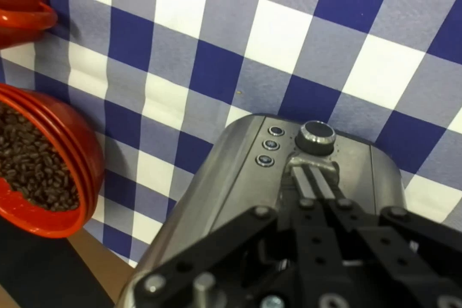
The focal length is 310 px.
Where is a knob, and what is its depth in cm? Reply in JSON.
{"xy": [315, 137], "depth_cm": 20.9}
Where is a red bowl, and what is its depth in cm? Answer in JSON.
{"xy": [84, 149], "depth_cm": 27.8}
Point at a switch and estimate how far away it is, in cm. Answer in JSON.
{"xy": [317, 160], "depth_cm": 19.8}
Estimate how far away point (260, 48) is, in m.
0.24
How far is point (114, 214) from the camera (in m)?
0.38
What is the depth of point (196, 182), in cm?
20.5
